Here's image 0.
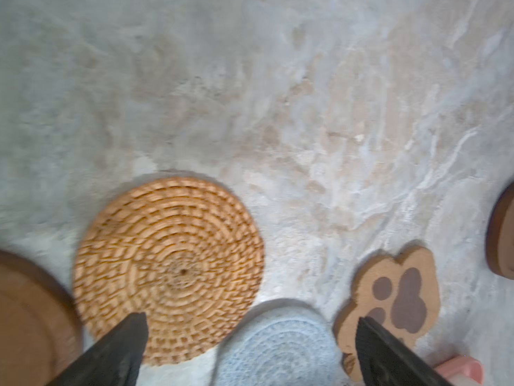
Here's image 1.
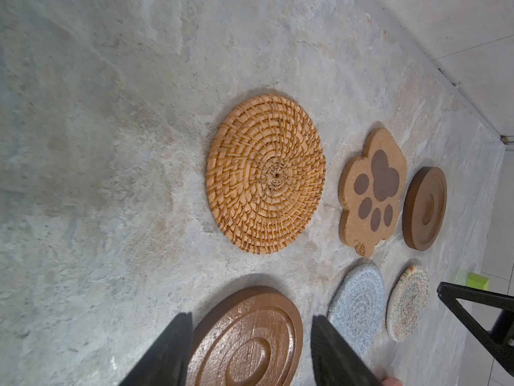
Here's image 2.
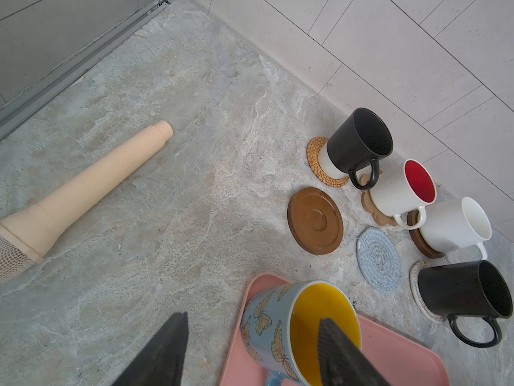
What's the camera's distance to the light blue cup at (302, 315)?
It's roughly 29.4 centimeters from the lens.
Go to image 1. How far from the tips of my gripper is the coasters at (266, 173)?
Around 9.7 centimeters to the coasters at (266, 173).
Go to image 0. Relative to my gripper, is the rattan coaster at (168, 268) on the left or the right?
Left.
